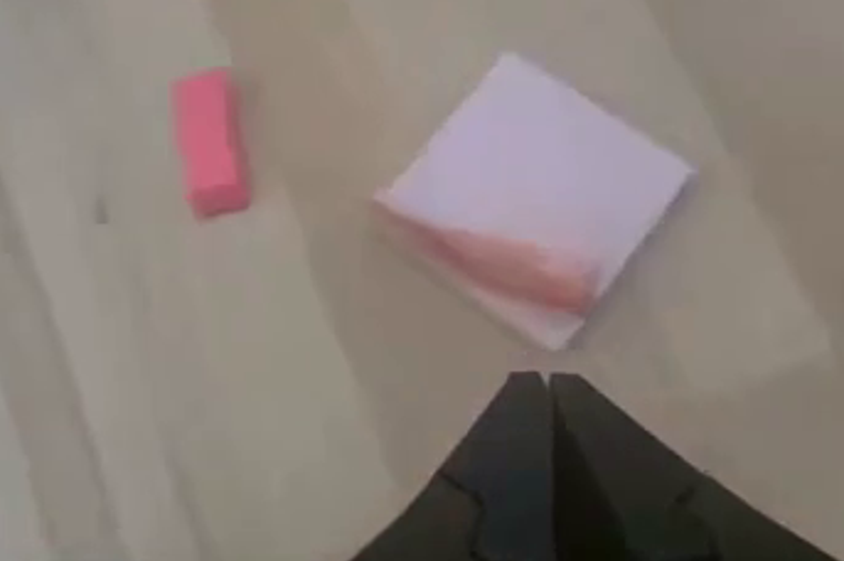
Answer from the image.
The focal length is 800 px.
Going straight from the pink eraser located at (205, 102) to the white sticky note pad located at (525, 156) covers 11.5 centimeters.
